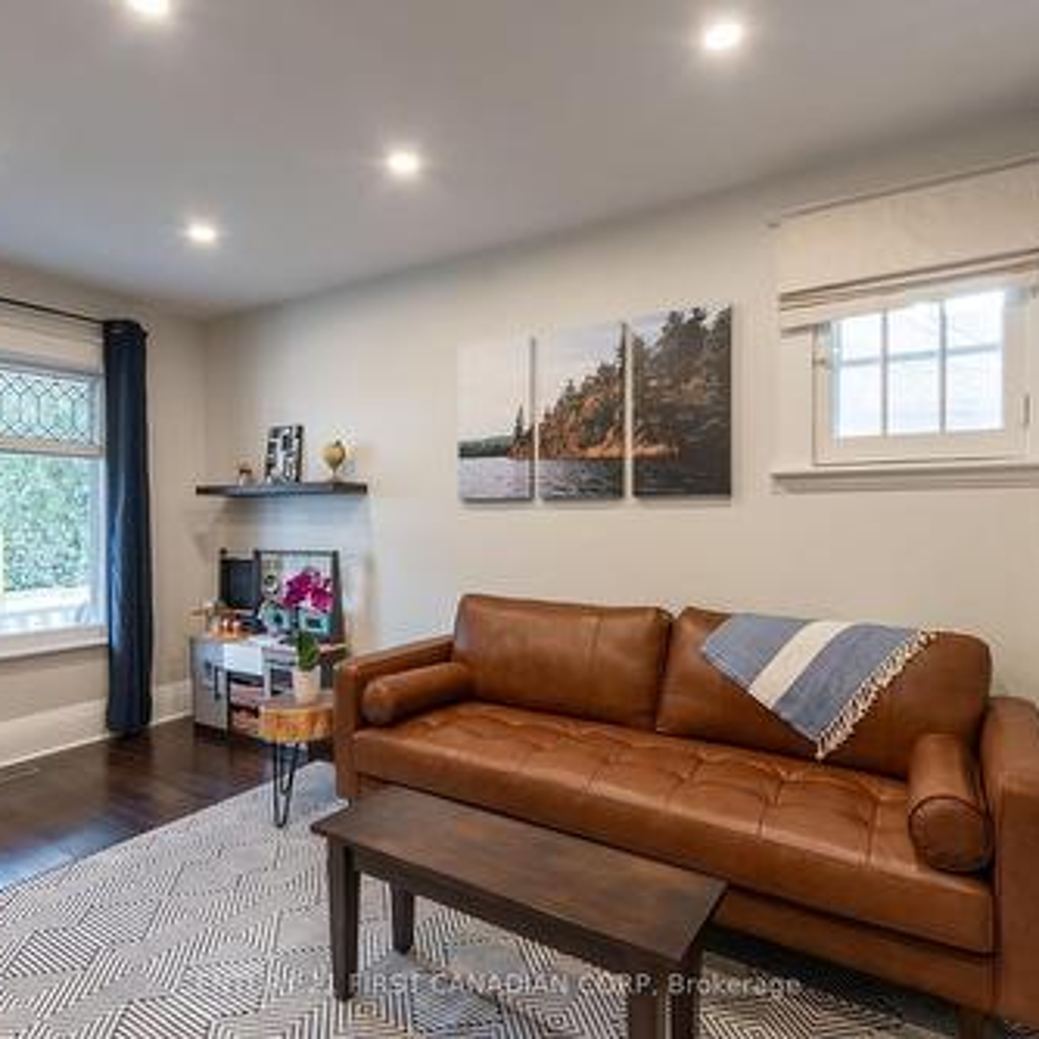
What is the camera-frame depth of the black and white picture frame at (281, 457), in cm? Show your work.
Opposite edges: (284, 424), (281, 483)
Real span parallel to the image plane ≈ 35.5 cm
Span in pixels = sqrt((284 - 281)^2 + (483 - 424)^2) = 59 px
Focal length ≈ 710 px
Depth = focal length * real span / span in pixels = 710 * 35.5 / 59 = 427.2 cm
